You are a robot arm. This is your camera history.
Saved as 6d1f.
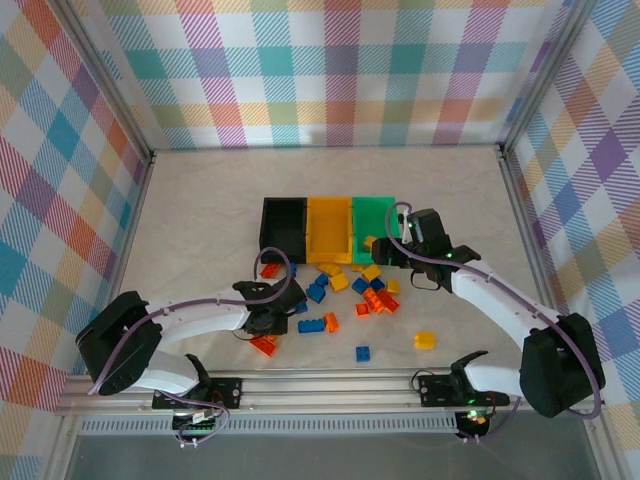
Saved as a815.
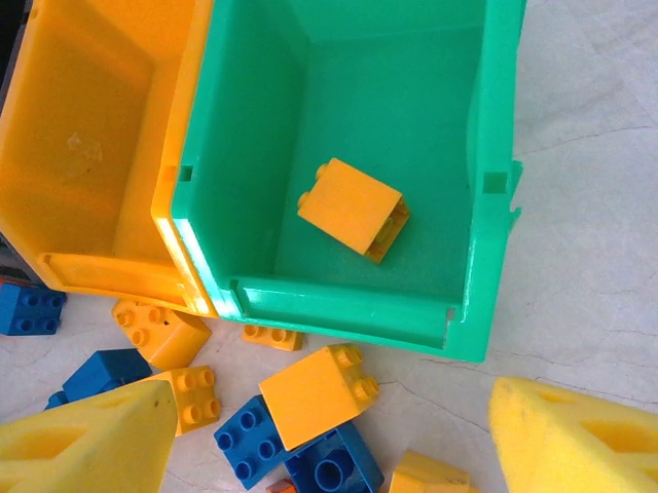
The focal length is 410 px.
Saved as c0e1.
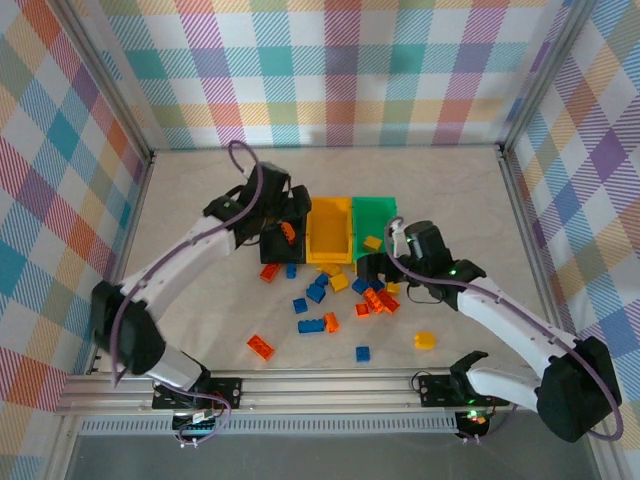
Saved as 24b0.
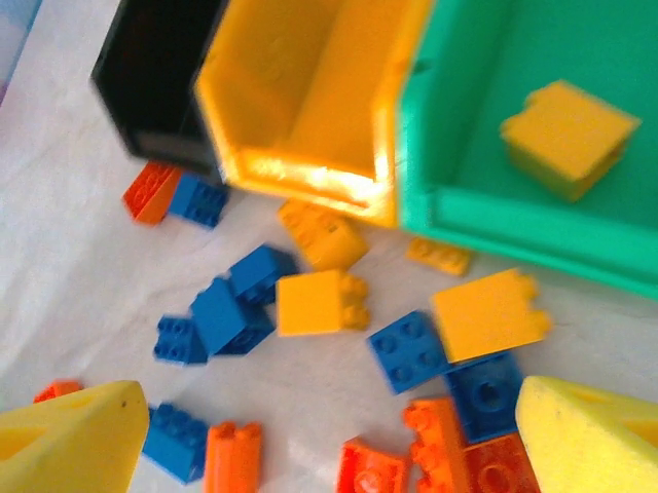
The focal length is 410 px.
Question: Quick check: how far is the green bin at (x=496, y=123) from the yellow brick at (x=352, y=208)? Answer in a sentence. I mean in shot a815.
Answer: The yellow brick at (x=352, y=208) lies at a distance from the green bin at (x=496, y=123) of about 7 cm.

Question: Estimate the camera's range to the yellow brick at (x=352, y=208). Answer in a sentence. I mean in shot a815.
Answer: The yellow brick at (x=352, y=208) has a depth from the camera of 18 cm.

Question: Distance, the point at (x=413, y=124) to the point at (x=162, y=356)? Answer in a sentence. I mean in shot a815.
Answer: The vector from the point at (x=413, y=124) to the point at (x=162, y=356) has a length of 19 cm.

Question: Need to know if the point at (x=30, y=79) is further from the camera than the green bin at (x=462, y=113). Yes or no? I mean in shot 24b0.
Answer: Yes.

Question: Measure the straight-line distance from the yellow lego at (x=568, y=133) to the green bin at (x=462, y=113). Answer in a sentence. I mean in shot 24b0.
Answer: Measured point to point, the yellow lego at (x=568, y=133) and the green bin at (x=462, y=113) are 5 cm apart.

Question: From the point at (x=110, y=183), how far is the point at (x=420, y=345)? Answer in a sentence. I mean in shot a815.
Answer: Taking depth into account, the point at (x=110, y=183) and the point at (x=420, y=345) are 21 cm apart.

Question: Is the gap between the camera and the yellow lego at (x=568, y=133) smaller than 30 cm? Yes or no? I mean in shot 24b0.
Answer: Yes.

